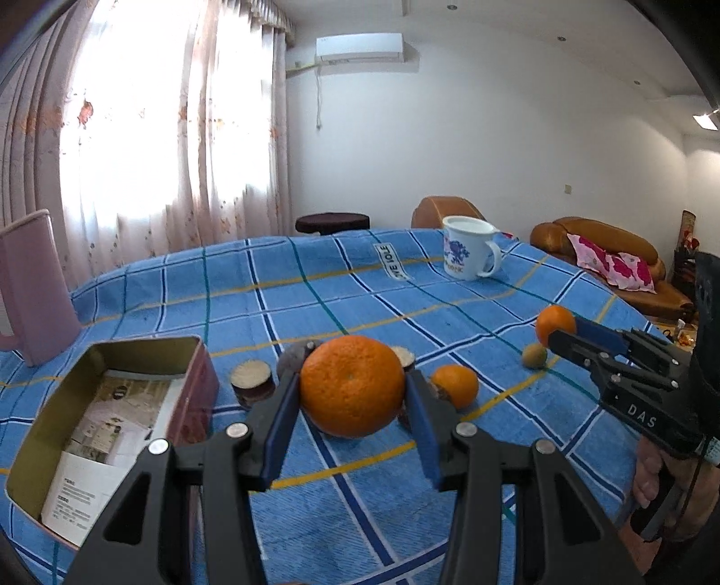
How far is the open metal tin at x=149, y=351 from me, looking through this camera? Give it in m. 0.21m
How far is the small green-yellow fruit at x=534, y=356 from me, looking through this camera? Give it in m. 0.23m
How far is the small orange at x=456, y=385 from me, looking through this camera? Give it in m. 0.19m
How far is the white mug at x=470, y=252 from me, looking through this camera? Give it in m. 0.42m
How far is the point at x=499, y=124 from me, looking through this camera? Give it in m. 1.88m
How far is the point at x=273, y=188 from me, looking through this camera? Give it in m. 2.09m
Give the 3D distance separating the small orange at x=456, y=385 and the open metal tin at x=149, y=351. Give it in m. 0.27m
